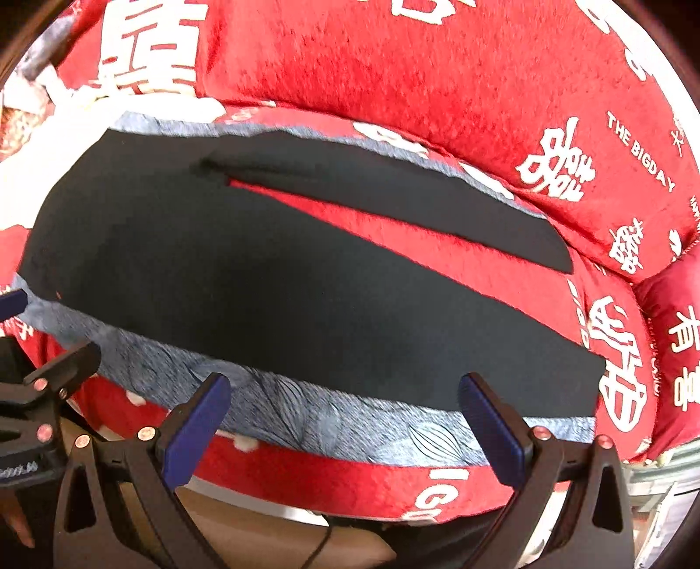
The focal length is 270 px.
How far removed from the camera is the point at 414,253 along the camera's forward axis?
0.270m

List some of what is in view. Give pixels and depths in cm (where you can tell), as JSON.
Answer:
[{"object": "red sofa cover", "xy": [437, 70]}, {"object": "grey leaf-patterned cloth", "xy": [332, 420], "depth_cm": 18.4}]

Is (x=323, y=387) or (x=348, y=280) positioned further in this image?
(x=348, y=280)

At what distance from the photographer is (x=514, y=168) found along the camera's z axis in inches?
15.25

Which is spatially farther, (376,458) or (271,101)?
(271,101)

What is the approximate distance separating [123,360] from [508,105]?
597 mm

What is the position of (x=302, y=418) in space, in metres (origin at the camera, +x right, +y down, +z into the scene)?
(-0.030, 0.087, 0.181)

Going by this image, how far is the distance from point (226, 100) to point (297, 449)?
562 mm

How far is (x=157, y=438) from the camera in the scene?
0.199ft

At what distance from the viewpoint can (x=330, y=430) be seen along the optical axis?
7.17 inches

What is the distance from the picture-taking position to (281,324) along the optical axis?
0.199 meters

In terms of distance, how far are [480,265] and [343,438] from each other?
241mm

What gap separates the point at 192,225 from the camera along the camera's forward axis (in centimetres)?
20.7

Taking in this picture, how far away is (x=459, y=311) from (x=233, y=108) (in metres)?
0.509

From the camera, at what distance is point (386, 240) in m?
0.270

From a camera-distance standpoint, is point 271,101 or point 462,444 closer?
point 462,444

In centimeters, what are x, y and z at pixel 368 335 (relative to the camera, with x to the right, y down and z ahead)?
(1.9, 2.8, 21.0)

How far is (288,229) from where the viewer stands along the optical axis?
0.230 m
